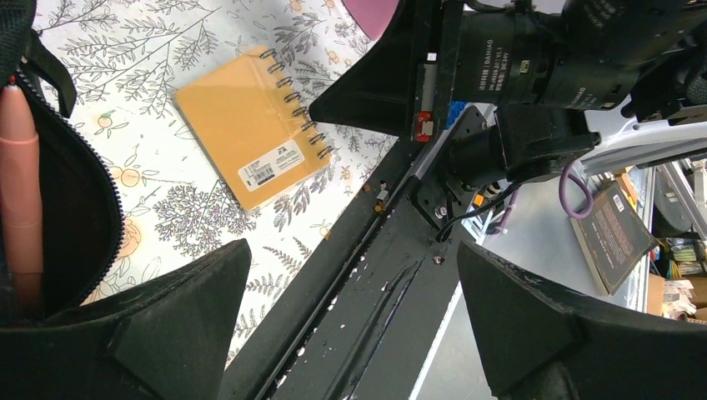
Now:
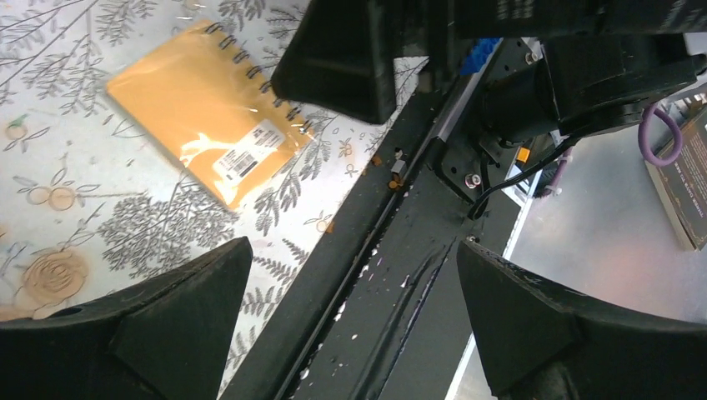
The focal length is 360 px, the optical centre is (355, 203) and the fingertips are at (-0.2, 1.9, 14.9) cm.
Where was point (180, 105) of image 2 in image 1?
[227, 119]
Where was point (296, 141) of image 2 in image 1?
[311, 163]
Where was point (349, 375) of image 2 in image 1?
[336, 359]
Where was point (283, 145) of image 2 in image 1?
[301, 165]
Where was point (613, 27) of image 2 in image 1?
[545, 100]
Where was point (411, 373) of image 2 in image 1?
[386, 364]
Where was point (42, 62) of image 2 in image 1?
[131, 74]
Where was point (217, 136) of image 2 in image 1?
[249, 148]
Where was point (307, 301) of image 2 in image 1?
[304, 294]
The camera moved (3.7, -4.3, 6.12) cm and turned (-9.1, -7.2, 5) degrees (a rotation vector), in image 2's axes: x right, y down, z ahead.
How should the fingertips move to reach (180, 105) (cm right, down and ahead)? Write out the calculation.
Same point in image 1: (227, 119)
Lens distortion: small
Without the rotation = (227, 119) rotated by (9.1, 7.2, -5) degrees = (262, 70)
Disparity in x = 262 − 180 = 82 px
Pixels from centre = 262 − 355 = -93 px
Depth = (focal length × move right − pixels from centre × move ahead) / disparity = (360 × 3.7 − (-93) × 6.12) / 82 = (1332 − (-569.16)) / 82 = 1901.16 / 82 = 23.2 cm
Right of the camera = (x − centre x) × depth / focal length = (180 − 355) × 23.2 / 360 = -11.3 cm
Down from the camera = (y − centre y) × depth / focal length = (105 − 203) × 23.2 / 360 = -6.3 cm
Offset = (right, down, depth) − fingertips = (-11.3, -6.3, 23.2) − (-0.2, 1.9, 14.9) = (-11.1, -8.2, 8.3) cm
Between the fingers? no
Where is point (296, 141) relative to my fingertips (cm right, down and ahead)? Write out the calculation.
Same point in image 1: (311, 163)
Lens distortion: small
Without the rotation = (311, 163) rotated by (9.1, 7.2, -5) degrees = (350, 106)
Disparity in x = 350 − 296 = 54 px
Pixels from centre = 350 − 355 = -5 px
Depth = (focal length × move right − pixels from centre × move ahead) / disparity = (360 × 3.7 − (-5) × 6.12) / 54 = (1332 − (-30.6)) / 54 = 1362.6 / 54 = 25.2 cm
Right of the camera = (x − centre x) × depth / focal length = (296 − 355) × 25.2 / 360 = -4.1 cm
Down from the camera = (y − centre y) × depth / focal length = (141 − 203) × 25.2 / 360 = -4.3 cm
Offset = (right, down, depth) − fingertips = (-4.1, -4.3, 25.2) − (-0.2, 1.9, 14.9) = (-3.9, -6.2, 10.3) cm
Between the fingers? no
